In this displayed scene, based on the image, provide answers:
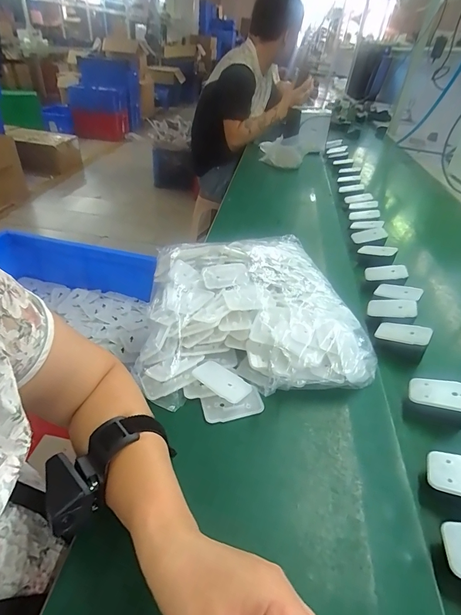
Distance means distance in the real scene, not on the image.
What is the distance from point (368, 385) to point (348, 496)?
143 millimetres

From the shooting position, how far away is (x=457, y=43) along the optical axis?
1208 mm

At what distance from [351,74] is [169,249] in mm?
2480

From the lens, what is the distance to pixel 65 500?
24.9 cm

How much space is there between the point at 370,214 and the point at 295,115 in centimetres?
56.5

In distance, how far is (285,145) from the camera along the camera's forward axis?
103.2cm

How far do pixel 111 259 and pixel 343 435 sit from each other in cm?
67.6

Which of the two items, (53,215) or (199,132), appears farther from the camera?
(53,215)

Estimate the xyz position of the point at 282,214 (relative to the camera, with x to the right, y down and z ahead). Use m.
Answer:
(0.180, -0.322, 1.185)

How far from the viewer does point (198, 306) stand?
1.551ft

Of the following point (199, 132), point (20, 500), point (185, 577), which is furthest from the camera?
point (199, 132)

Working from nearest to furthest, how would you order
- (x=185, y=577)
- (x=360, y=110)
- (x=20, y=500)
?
1. (x=185, y=577)
2. (x=20, y=500)
3. (x=360, y=110)

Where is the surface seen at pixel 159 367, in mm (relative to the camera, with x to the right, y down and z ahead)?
(-87, 74, 419)

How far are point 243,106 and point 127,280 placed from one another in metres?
0.814

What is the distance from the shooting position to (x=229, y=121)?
1216mm

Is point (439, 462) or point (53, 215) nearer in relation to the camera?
point (439, 462)

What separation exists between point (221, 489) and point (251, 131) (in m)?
1.231

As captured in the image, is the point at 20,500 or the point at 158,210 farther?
the point at 158,210

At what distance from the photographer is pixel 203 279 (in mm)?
516

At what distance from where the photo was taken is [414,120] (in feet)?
5.803

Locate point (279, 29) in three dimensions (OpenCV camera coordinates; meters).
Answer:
(0.174, -0.986, 1.216)

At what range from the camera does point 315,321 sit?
0.424 metres

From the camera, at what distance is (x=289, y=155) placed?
3.395 feet
